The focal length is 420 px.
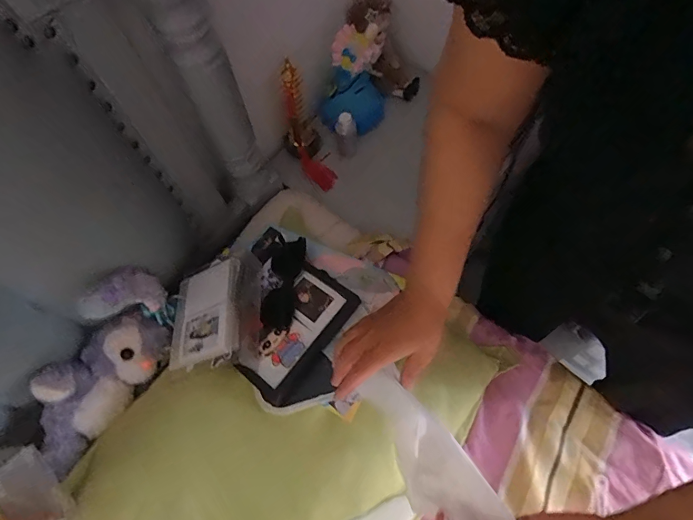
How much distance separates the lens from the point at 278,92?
697mm

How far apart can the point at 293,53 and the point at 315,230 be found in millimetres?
294

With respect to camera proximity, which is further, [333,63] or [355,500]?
[333,63]

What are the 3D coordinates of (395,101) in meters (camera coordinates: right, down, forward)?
(0.104, -0.336, 0.884)

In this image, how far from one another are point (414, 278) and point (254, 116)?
0.40 meters

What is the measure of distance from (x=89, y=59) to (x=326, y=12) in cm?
42.0

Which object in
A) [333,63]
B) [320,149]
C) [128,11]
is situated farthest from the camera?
[320,149]

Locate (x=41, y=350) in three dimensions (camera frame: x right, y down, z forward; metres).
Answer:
(-0.394, 0.117, 0.540)

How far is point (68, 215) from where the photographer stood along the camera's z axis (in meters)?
0.54

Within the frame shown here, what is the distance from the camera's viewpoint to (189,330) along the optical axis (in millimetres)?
567

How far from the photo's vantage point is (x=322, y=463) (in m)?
0.50

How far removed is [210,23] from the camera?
493 mm

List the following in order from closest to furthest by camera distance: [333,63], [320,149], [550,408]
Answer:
[550,408]
[333,63]
[320,149]

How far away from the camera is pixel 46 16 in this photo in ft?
1.25

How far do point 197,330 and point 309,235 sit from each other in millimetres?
253

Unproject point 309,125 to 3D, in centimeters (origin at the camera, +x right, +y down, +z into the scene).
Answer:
(-7.1, -26.0, 80.5)

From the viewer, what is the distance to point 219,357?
52.7 cm

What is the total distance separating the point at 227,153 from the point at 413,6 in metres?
0.49

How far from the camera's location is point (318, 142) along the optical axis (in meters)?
0.84

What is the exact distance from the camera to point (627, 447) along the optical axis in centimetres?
56.7

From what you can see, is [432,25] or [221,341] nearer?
[221,341]

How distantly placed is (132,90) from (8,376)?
15.45 inches

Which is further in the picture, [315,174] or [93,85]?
[315,174]
